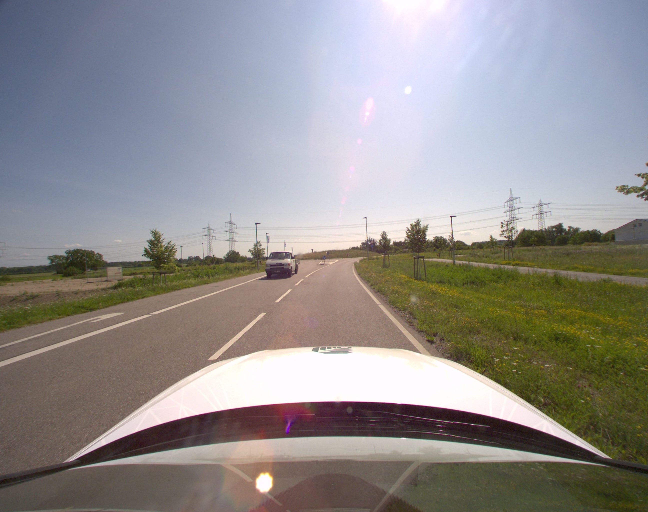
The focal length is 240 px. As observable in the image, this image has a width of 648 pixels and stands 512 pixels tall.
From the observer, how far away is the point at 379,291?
9.70 metres

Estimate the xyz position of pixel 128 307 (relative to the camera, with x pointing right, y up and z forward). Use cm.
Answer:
(-690, -179, 837)

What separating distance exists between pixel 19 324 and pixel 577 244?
63379 millimetres

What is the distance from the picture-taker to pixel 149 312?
724 cm

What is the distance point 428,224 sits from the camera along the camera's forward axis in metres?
15.7

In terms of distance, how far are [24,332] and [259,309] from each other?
5.33 metres

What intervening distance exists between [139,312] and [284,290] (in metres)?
5.02

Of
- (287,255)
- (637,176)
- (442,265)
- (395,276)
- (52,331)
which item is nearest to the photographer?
(637,176)

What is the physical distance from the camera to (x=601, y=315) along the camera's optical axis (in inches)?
266

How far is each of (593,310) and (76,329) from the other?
47.9 feet

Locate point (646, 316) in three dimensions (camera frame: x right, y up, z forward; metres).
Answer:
(8.65, -1.66, 6.60)

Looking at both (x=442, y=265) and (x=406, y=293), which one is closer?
(x=406, y=293)

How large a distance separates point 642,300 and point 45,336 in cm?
1580

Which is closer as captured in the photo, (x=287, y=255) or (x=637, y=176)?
(x=637, y=176)

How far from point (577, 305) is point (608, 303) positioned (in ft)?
2.99

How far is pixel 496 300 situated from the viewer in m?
8.92

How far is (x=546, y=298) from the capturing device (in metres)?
9.15

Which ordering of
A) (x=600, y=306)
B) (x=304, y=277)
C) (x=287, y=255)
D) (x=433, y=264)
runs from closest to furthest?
1. (x=600, y=306)
2. (x=304, y=277)
3. (x=287, y=255)
4. (x=433, y=264)

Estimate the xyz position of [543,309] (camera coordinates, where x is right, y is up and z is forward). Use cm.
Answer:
(681, -171, 769)

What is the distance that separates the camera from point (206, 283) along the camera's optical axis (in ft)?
54.8

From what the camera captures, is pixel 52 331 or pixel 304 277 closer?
pixel 52 331

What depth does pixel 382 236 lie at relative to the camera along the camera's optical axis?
3097 cm

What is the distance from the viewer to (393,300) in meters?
7.47
